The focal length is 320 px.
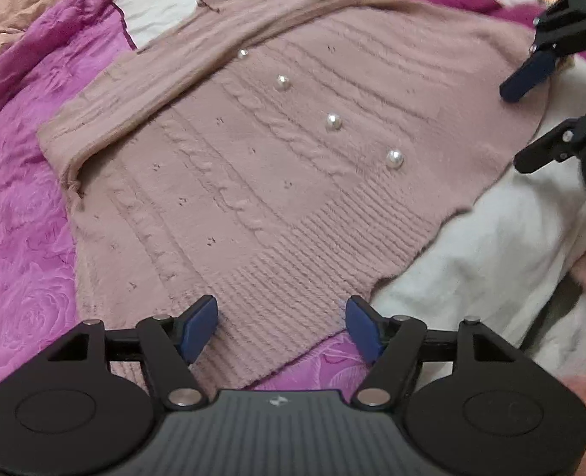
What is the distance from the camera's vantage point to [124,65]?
362mm

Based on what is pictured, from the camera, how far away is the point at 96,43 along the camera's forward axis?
17.97 inches

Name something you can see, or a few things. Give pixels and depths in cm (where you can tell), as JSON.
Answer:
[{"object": "dusty-pink cable-knit cardigan", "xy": [264, 161]}, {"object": "white fluffy garment", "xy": [489, 259], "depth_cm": 15.3}]

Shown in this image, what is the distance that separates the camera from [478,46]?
0.732 ft

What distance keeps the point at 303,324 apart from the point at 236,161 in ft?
0.457

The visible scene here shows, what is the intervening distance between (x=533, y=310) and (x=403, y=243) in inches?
3.63

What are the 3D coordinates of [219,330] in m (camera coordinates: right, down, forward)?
(-0.040, 0.052, 0.169)

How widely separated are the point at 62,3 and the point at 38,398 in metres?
0.961

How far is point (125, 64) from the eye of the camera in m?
0.362

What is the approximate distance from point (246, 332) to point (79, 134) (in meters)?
0.289

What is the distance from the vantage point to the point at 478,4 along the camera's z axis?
0.974 feet

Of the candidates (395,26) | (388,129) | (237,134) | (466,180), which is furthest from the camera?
(395,26)

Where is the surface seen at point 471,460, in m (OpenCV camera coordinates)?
(0.032, 0.039, 0.039)

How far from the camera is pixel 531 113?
184mm

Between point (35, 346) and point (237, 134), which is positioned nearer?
point (35, 346)

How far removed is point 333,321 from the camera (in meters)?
0.161

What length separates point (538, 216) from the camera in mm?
155

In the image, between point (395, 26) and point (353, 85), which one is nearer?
point (353, 85)
